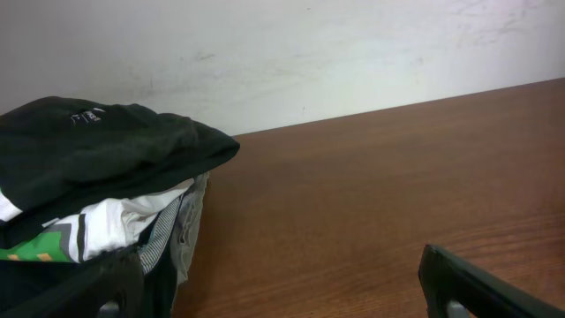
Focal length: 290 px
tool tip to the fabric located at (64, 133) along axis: 176 mm
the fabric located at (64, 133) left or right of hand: Left
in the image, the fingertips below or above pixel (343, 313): Above
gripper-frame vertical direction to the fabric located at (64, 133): Down
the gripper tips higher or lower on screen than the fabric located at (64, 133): Lower
